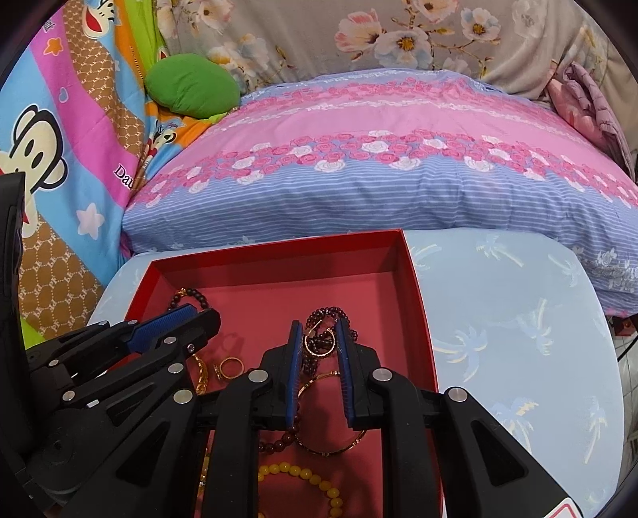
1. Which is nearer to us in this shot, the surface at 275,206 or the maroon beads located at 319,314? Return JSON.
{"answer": "maroon beads located at 319,314"}
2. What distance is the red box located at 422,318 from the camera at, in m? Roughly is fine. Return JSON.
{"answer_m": 0.13}
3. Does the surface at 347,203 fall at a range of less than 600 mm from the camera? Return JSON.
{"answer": true}
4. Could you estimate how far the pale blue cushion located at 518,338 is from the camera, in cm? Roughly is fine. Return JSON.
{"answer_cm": 14}
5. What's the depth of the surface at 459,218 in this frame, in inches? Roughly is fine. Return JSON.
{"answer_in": 10}
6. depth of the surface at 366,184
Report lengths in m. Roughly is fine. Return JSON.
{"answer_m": 0.26}
